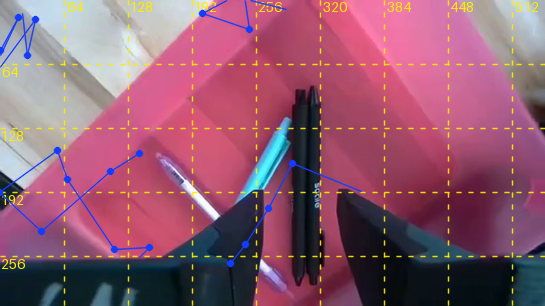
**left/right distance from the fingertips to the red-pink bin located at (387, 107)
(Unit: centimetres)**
right 6.3

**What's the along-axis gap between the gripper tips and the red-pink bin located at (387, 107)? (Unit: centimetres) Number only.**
8.9

